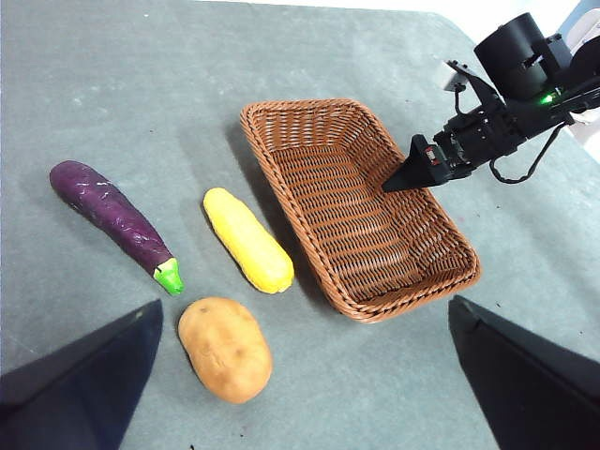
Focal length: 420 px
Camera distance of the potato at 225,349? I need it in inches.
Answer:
Roughly 13.0 inches
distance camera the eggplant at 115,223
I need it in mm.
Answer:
Roughly 388 millimetres
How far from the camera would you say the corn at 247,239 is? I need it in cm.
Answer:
Roughly 42.2 centimetres
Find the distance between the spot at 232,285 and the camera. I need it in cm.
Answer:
Roughly 42.9 centimetres
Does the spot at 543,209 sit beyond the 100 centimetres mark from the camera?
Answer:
No
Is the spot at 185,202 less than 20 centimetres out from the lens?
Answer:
No
